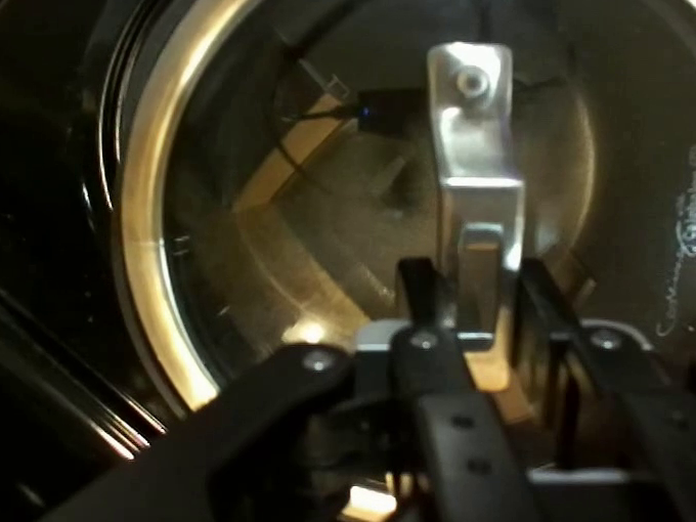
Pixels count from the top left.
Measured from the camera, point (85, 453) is 36 centimeters away.
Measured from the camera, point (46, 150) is 33 centimeters away.
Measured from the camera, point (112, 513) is 9 centimeters away.
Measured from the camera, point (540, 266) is 16 centimeters away.
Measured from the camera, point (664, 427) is 10 centimeters away.
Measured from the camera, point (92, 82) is 32 centimeters away.
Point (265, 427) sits 10 centimeters from the camera.
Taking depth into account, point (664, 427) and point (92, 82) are 29 centimeters apart.
